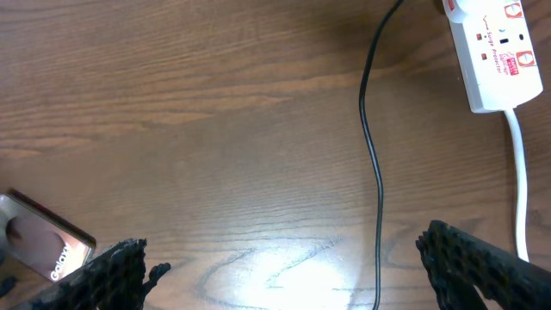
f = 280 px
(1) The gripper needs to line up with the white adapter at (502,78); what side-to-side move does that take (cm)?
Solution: 24.2 centimeters to the right.
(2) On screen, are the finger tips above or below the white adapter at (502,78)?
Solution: Below.
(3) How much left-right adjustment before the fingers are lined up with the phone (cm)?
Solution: 32.4 centimeters to the left.
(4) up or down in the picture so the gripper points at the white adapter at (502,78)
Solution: Up.
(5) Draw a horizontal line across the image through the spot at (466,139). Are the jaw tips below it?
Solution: Yes.
